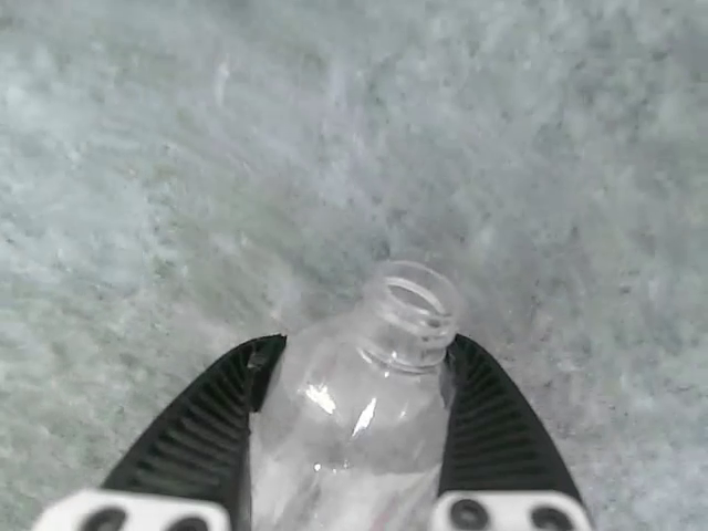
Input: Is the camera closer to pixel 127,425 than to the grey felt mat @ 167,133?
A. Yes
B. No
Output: B
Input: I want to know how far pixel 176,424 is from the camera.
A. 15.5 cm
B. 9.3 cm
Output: B
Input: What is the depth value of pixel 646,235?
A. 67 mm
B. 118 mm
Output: B
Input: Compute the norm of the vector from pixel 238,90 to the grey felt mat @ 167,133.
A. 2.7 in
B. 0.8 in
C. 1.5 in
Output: B
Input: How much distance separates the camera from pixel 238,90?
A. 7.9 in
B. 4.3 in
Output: B
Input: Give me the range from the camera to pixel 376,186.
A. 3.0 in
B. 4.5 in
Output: B
